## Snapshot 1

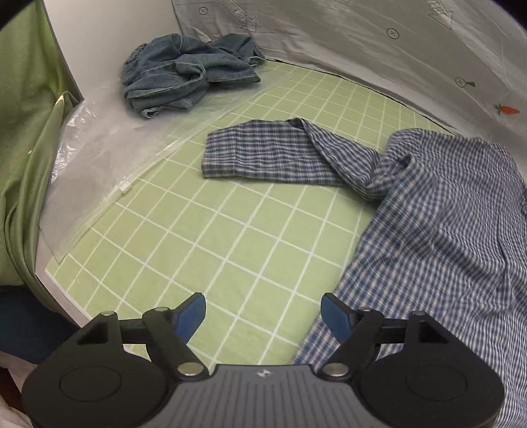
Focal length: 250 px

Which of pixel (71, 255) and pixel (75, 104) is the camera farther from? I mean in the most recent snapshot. pixel (75, 104)
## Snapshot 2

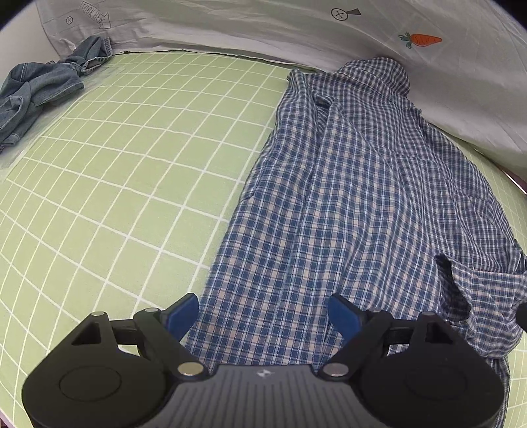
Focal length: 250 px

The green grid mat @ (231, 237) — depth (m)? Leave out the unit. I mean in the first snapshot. 0.263
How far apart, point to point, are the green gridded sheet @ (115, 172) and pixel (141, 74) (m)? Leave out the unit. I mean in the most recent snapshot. 0.259
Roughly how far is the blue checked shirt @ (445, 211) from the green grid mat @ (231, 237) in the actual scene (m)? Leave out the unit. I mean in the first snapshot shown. 0.276
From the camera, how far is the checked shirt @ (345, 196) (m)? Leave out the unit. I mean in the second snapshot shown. 0.210
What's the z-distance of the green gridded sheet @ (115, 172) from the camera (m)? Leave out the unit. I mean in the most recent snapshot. 0.243
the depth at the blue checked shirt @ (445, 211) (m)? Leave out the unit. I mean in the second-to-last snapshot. 0.255
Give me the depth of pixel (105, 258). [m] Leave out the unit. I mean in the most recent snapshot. 0.199
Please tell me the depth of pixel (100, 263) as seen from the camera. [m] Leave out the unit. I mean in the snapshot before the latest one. 0.238
